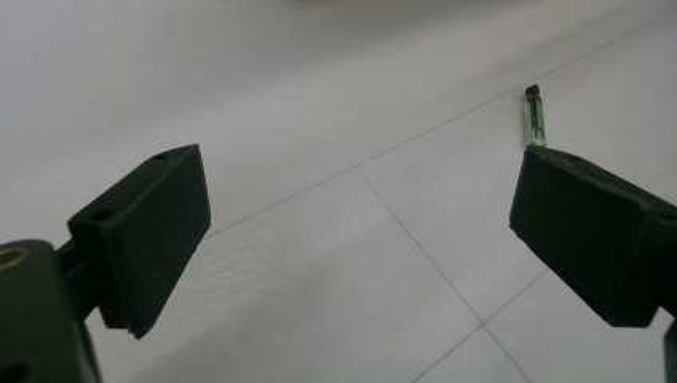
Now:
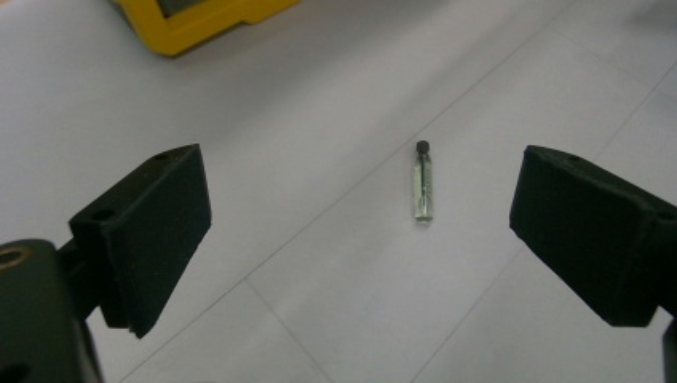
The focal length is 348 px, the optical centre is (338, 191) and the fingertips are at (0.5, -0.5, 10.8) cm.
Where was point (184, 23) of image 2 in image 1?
out of view
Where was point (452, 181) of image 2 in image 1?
[561, 125]
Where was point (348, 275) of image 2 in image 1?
[458, 184]
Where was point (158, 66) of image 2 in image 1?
out of view
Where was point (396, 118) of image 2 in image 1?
[504, 68]
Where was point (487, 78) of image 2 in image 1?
[592, 54]
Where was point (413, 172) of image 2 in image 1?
[522, 110]
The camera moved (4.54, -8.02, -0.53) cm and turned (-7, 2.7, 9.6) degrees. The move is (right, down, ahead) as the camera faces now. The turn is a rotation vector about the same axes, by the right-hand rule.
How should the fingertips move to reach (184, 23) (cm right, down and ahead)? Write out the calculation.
Same point in image 1: out of view, so can't triangulate
Depth ≈ 23.2 cm
Right of the camera ≈ -10.4 cm
Down from the camera ≈ -11.4 cm
From the fingertips = (right, down, depth) - fingertips = (-10.4, -11.4, 23.2) - (0.5, -0.5, 10.8) = (-10.9, -10.9, 12.4) cm
Between the fingers? no
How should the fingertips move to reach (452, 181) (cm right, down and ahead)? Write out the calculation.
Same point in image 1: (561, 125)
Lens distortion: small
Without the rotation = (561, 125) rotated by (7, -2.7, -9.6) degrees = (529, 47)
Parallax in y = 47 - 181 = -134 px
Pixels from centre = 47 - 191 = -144 px
Depth = (focal length · move down - pixels from centre · move ahead) / parallax = (348 · (-8.02) - (-144) · (-0.53)) / (-134) = (-2790.96 - 76.32) / (-134) = -2867.28 / (-134) = 21.4 cm
Right of the camera = (x - centre x) · depth / focal length = (452 - 338) · 21.4 / 348 = 7.0 cm
Down from the camera = (y - centre y) · depth / focal length = (181 - 191) · 21.4 / 348 = -0.6 cm
From the fingertips = (right, down, depth) - fingertips = (7.0, -0.6, 21.4) - (0.5, -0.5, 10.8) = (6.5, -0.1, 10.6) cm
Between the fingers? no
